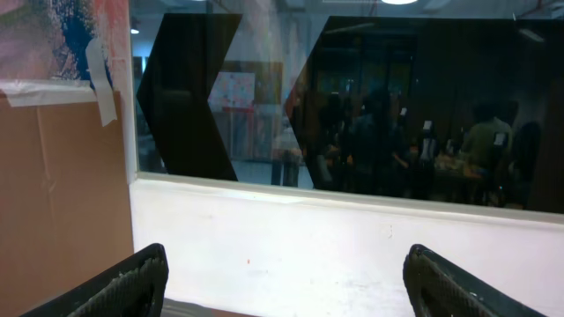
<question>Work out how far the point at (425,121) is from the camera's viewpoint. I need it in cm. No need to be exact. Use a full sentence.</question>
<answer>The point at (425,121) has a depth from the camera of 64 cm.</answer>
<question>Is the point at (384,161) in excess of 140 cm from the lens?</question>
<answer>No.</answer>
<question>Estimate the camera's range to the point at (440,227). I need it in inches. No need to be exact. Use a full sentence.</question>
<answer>The point at (440,227) is at a depth of 26 in.</answer>
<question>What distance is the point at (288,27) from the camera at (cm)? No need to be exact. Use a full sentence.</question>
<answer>Along the camera's viewing axis, the point at (288,27) is 66 cm out.</answer>
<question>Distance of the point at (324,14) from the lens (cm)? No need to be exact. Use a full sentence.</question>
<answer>The point at (324,14) sits 64 cm from the camera.</answer>
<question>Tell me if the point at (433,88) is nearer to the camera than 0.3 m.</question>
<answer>No.</answer>
